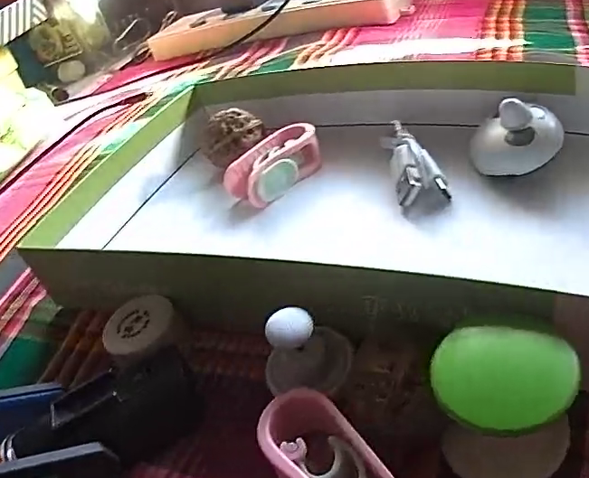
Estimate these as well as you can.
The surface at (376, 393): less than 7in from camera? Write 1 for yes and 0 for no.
1
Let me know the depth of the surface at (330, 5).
17.6in.
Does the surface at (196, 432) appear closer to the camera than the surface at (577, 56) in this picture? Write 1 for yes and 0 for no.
1
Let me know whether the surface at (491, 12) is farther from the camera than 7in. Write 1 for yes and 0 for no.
1
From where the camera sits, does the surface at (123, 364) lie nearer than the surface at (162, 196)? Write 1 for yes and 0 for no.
1
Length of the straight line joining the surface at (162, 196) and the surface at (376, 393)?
7.4in.
